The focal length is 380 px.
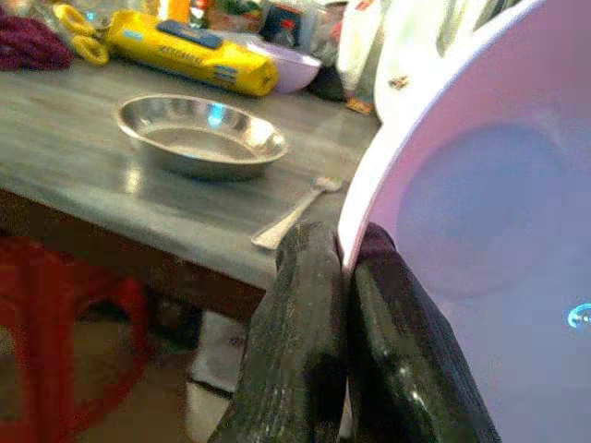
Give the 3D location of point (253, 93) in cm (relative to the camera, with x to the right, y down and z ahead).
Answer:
(-6.4, -18.6, 56.4)

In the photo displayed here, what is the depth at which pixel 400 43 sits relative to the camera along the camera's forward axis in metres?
0.581

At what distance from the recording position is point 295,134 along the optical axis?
0.494 meters

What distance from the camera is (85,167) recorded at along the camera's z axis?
288mm

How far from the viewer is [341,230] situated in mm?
83

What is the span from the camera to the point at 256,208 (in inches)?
12.10

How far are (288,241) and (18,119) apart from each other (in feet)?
1.162

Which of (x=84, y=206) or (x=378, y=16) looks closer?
(x=84, y=206)

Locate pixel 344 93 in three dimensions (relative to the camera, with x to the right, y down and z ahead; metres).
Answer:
(0.096, -0.242, 0.732)

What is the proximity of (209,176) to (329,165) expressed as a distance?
0.159 metres

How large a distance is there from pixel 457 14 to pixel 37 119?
23.20 inches

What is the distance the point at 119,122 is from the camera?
313 mm

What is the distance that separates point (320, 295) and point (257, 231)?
0.218 m

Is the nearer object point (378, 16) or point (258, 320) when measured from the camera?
point (258, 320)

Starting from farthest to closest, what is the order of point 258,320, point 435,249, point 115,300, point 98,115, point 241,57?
point 115,300, point 241,57, point 98,115, point 435,249, point 258,320

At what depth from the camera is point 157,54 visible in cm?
53.7

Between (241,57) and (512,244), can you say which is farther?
(241,57)

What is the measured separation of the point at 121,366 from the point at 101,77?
2.265 ft

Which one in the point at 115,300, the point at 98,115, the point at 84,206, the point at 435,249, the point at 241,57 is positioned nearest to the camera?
the point at 435,249

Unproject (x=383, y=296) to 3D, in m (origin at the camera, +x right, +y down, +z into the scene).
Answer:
(0.015, 0.014, 0.065)

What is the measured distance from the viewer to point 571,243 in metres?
0.134

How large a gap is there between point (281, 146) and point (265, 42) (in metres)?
0.455

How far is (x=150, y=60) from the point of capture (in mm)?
546
